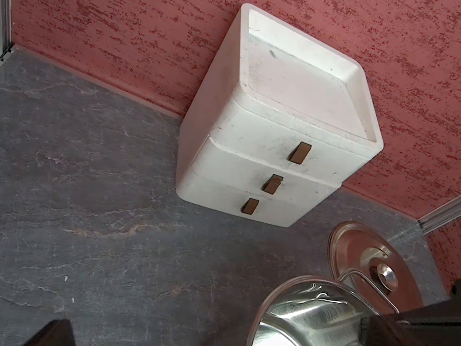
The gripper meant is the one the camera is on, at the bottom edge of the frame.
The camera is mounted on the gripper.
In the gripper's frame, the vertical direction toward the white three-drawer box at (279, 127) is down.
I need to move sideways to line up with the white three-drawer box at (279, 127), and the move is 8.5 cm right.
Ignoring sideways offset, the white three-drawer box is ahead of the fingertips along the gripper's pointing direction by 35.1 cm.
